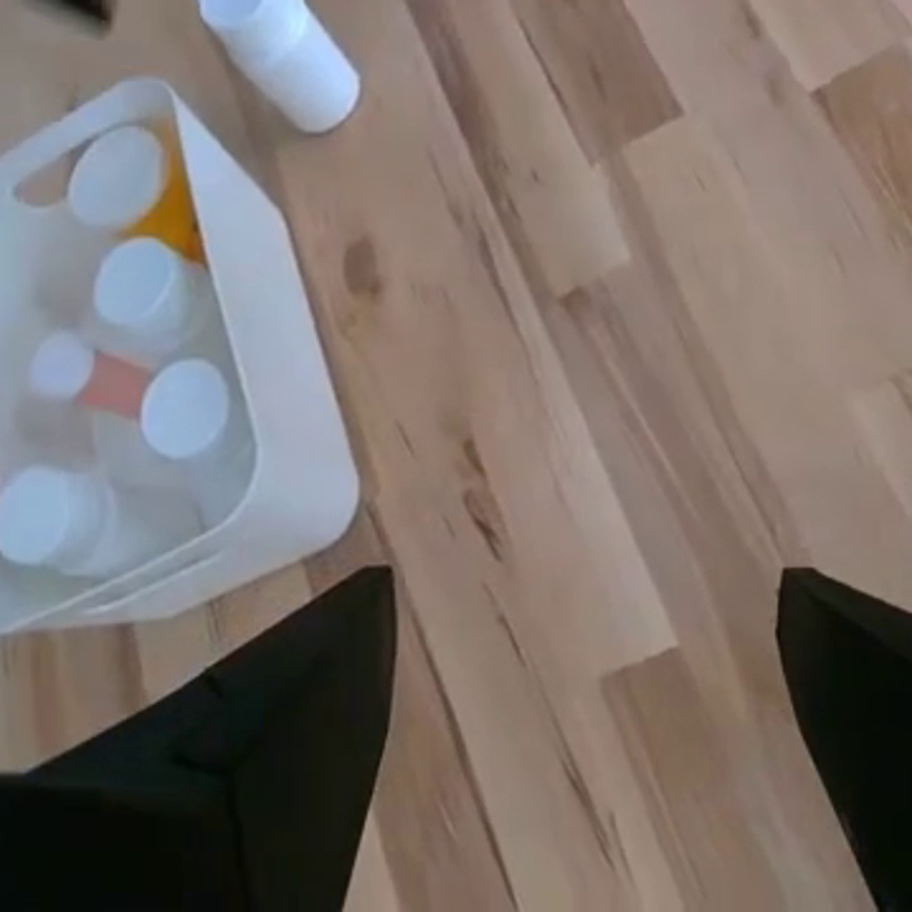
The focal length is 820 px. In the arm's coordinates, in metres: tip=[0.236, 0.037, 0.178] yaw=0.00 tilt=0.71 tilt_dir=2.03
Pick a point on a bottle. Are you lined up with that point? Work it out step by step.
Bottle: at (82, 528)
Where the gripper would land, going straight down: (752, 650)
Error right in the picture ≈ -0.224 m
Error up in the picture ≈ 0.043 m
Picture right, in the arm's axes = (cos(yaw), sin(yaw)) = (cos(0.00), sin(0.00)) = (1.000, 0.000)
Picture up, in the arm's axes = (-sin(yaw), cos(yaw)) = (0.000, 1.000)
Move = error right * picture right + error up * picture up = -0.224 * (1.000, 0.000) + 0.043 * (0.000, 1.000) = (-0.224, 0.043) m
Target = tip + move = (0.236, 0.037) + (-0.224, 0.043) = (0.012, 0.080) m
Length of the move = sqrt((-0.224)^2 + 0.043^2) = 0.228 m
Lined up (within 0.02 m)? 0.228 >= 0.02, so no
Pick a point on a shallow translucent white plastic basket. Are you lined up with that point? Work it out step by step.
Shallow translucent white plastic basket: at (8, 254)
Where the gripper would land, going straight down: (752, 650)
Error right in the picture ≈ -0.302 m
Error up in the picture ≈ 0.173 m
Picture right, in the arm's axes = (cos(yaw), sin(yaw)) = (cos(0.00), sin(0.00)) = (1.000, 0.000)
Picture up, in the arm's axes = (-sin(yaw), cos(yaw)) = (0.000, 1.000)
Move = error right * picture right + error up * picture up = -0.302 * (1.000, 0.000) + 0.173 * (0.000, 1.000) = (-0.302, 0.173) m
Target = tip + move = (0.236, 0.037) + (-0.302, 0.173) = (-0.066, 0.210) m
Length of the move = sqrt((-0.302)^2 + 0.173^2) = 0.348 m
Lined up (within 0.02 m)? 0.348 >= 0.02, so no
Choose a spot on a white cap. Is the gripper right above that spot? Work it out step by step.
White cap: at (120, 173)
Where the gripper would land, going straight down: (752, 650)
Error right in the picture ≈ -0.225 m
Error up in the picture ≈ 0.187 m
Picture right, in the arm's axes = (cos(yaw), sin(yaw)) = (cos(0.00), sin(0.00)) = (1.000, 0.000)
Picture up, in the arm's axes = (-sin(yaw), cos(yaw)) = (0.000, 1.000)
Move = error right * picture right + error up * picture up = -0.225 * (1.000, 0.000) + 0.187 * (0.000, 1.000) = (-0.225, 0.187) m
Target = tip + move = (0.236, 0.037) + (-0.225, 0.187) = (0.011, 0.224) m
Length of the move = sqrt((-0.225)^2 + 0.187^2) = 0.293 m
Lined up (within 0.02 m)? 0.293 >= 0.02, so no
